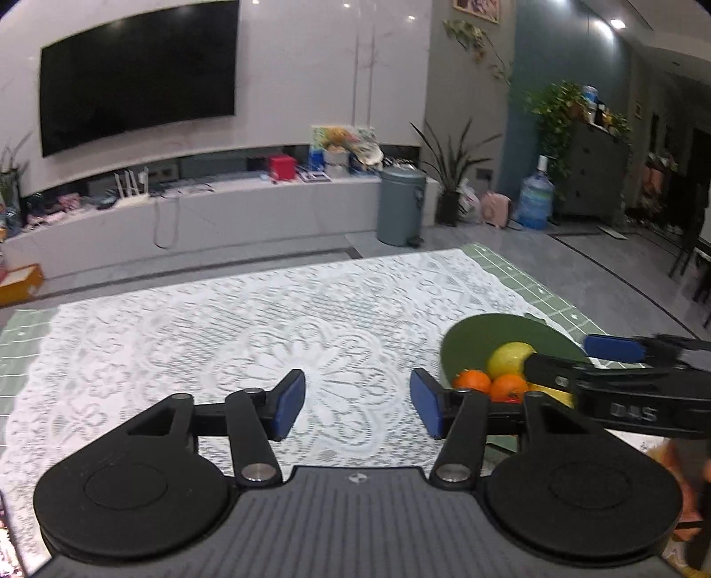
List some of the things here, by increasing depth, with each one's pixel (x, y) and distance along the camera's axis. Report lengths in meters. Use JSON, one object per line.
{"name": "orange fruit", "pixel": [509, 387], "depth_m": 0.318}
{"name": "orange fruit", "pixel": [477, 380], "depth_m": 0.347}
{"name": "green bowl", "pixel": [469, 344], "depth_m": 0.381}
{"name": "gray trash can", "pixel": [402, 192], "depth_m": 1.654}
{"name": "red box", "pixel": [282, 167], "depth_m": 1.713}
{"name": "potted snake plant", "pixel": [450, 166], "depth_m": 1.995}
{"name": "pink suitcase", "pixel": [495, 206], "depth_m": 2.169}
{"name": "blue water jug", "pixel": [534, 209], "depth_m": 2.230}
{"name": "dark gray cabinet", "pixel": [598, 160], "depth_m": 2.276}

